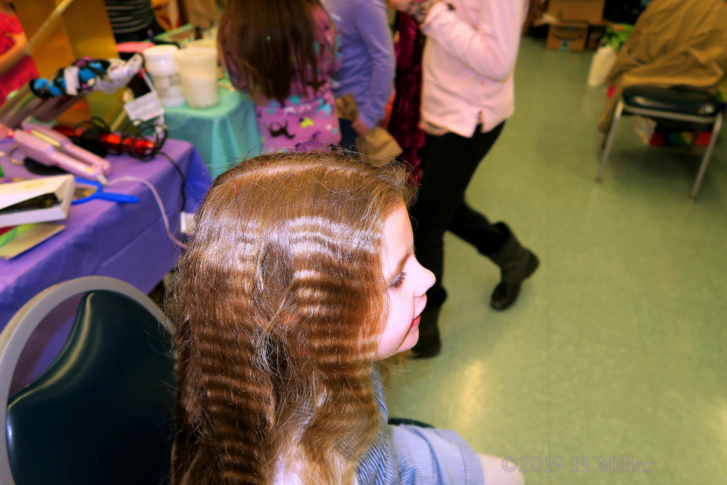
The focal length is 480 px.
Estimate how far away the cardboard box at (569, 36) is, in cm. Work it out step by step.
Edge pixels: (547, 36), (586, 36)
Actual size ≈ 34.8 cm
Size in pixels = 586 − 547 = 39 px
Distance from the camera = focal length × actual size ÷ size in pixels = 480 × 34.8 ÷ 39 = 428.3 cm
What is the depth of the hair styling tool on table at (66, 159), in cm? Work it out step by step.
Edge pixels: (15, 131), (106, 173)
Actual size ≈ 26.4 cm
Size in pixels = √((106 − 15)² + (173 − 131)²) = 100 px
Distance from the camera = focal length × actual size ÷ size in pixels = 480 × 26.4 ÷ 100 = 126.7 cm
